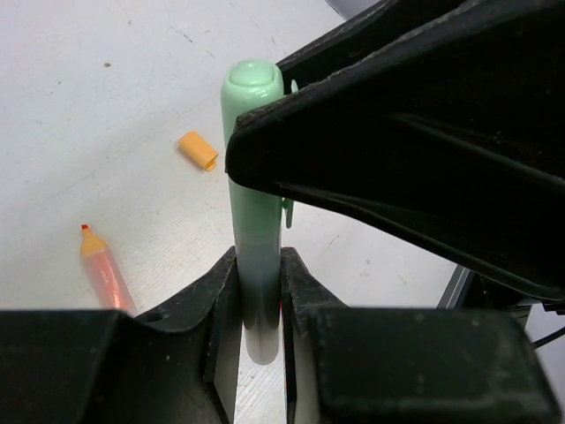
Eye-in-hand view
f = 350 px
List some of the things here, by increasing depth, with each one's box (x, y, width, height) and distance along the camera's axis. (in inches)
- orange highlighter: [80, 224, 56, 91], 11.6 in
- orange pen cap: [179, 132, 39, 39], 14.6 in

